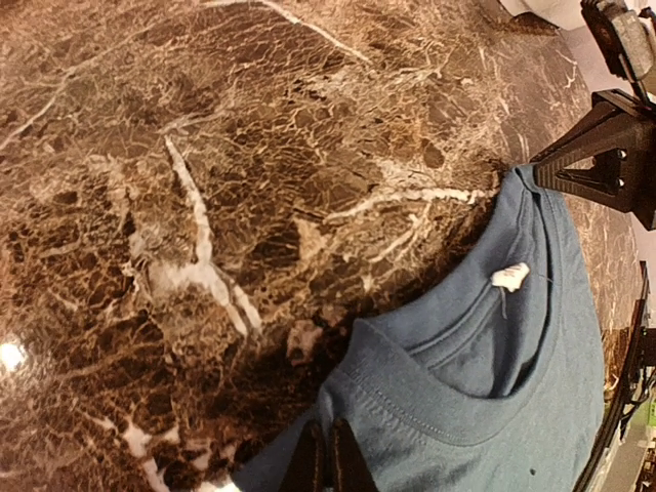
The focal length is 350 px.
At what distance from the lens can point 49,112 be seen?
0.281 ft

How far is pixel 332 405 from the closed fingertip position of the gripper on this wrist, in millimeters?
18

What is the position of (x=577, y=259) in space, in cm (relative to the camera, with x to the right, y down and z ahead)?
(19.9, 1.0, 22.0)

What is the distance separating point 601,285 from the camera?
29.4cm

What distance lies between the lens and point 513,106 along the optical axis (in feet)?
0.759

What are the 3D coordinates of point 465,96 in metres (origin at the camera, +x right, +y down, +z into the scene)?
(0.093, -0.095, 0.196)

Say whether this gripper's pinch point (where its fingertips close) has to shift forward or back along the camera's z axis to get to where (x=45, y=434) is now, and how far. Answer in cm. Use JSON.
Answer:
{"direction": "back", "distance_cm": 1.9}

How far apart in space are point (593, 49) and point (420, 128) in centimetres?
53.6

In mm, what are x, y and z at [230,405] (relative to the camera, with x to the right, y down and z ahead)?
(-29, 52, 105)

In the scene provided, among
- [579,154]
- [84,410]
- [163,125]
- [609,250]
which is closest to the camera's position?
[84,410]

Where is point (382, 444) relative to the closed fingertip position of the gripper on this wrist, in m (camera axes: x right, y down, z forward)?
(0.021, 0.018, 0.021)

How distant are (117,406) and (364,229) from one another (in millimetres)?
110

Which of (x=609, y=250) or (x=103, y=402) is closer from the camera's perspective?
(x=103, y=402)

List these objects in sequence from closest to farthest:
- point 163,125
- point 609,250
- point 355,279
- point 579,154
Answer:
1. point 163,125
2. point 355,279
3. point 579,154
4. point 609,250

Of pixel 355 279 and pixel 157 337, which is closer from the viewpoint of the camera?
pixel 157 337

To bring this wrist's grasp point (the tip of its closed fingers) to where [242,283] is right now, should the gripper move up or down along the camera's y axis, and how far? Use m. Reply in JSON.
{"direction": "up", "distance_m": 0.042}

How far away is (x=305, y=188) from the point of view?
13.0 cm

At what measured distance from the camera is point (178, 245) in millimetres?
104

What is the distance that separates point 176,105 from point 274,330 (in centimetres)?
8.5

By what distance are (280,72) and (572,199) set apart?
0.291 meters

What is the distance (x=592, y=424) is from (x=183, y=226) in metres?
0.329

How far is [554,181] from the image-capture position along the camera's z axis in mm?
192

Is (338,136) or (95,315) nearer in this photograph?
(95,315)

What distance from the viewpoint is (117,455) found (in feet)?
0.274

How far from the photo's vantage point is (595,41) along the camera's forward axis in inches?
15.21

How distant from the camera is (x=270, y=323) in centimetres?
11.6
